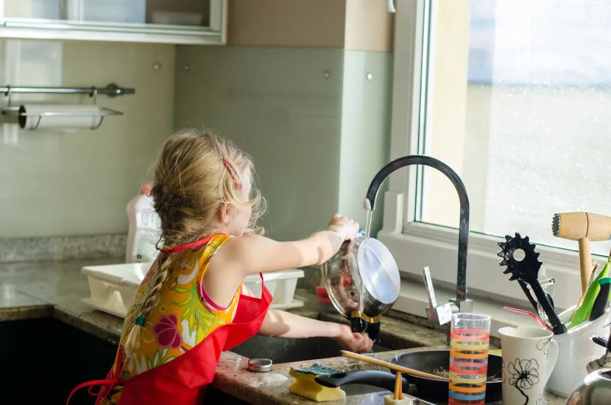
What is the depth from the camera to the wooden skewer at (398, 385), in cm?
287.0
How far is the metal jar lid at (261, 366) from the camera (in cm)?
304.8
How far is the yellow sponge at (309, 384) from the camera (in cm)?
290.2
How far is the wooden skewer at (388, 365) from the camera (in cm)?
296.6
